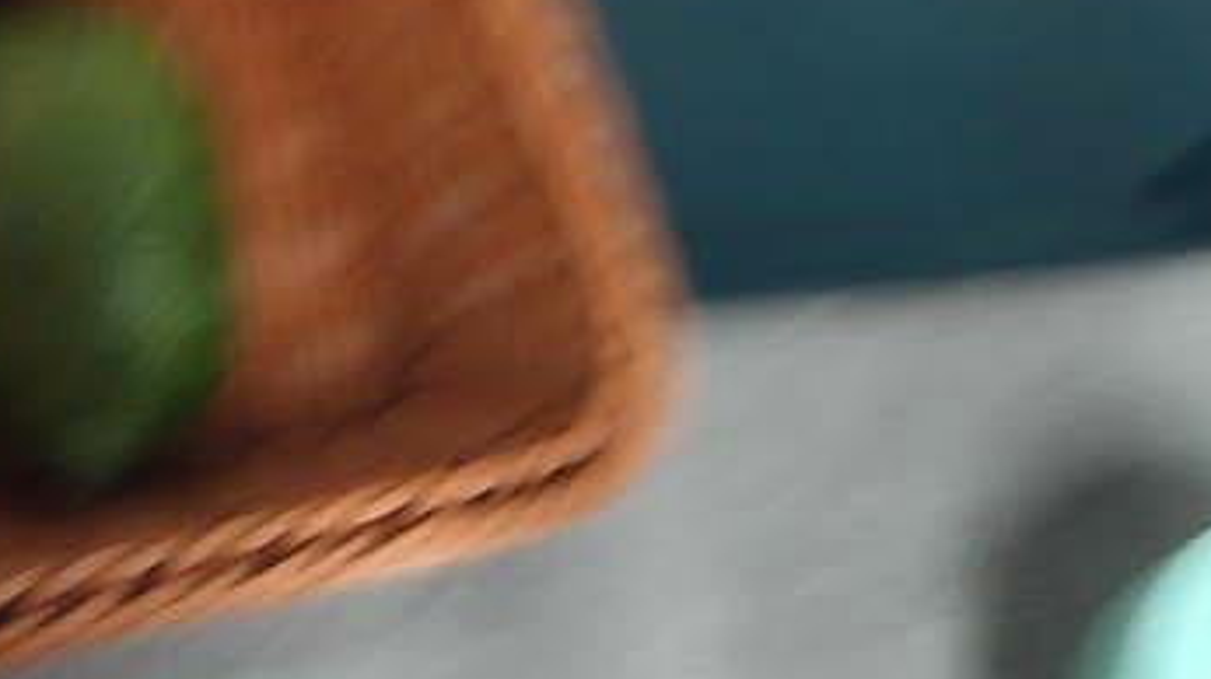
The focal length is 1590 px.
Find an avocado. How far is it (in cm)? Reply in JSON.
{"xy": [85, 243], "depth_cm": 25.5}
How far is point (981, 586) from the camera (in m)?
0.368
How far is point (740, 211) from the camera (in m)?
0.375
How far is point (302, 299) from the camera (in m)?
0.323
